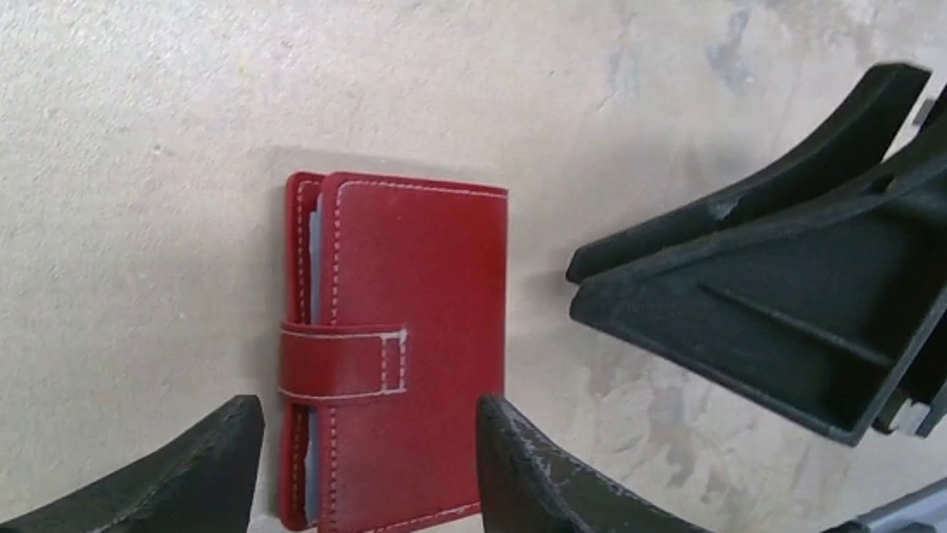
How far are you from the small red folding card holder at x=388, y=344? Measure from the fingertips. I need it in millimetres. Tell me briefly. Answer: roughly 44 mm
